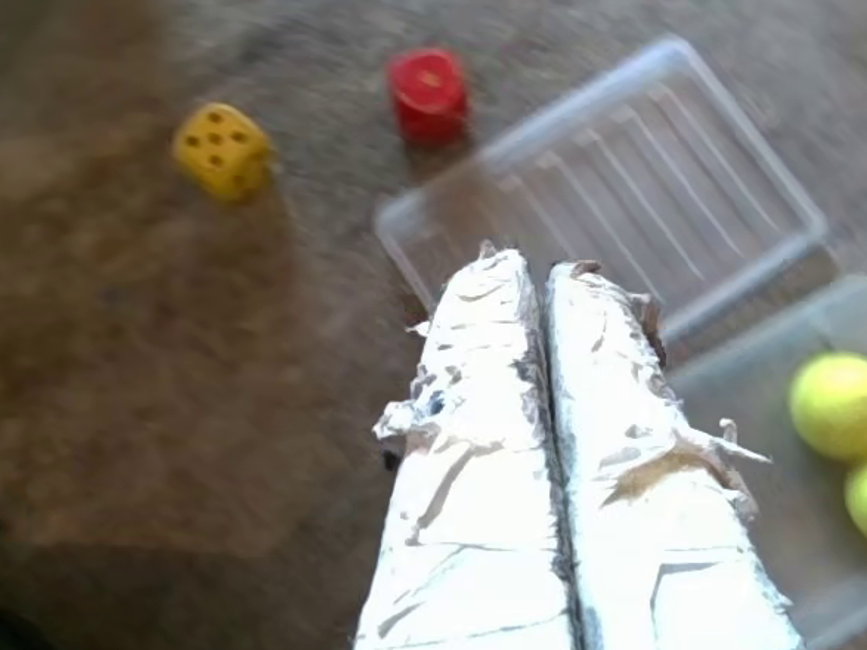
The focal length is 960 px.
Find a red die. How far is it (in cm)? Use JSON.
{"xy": [423, 73], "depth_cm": 65.3}
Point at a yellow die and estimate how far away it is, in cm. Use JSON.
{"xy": [225, 151], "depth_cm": 63.8}
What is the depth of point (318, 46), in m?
0.71
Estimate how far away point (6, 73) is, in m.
0.71
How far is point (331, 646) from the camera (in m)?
0.61
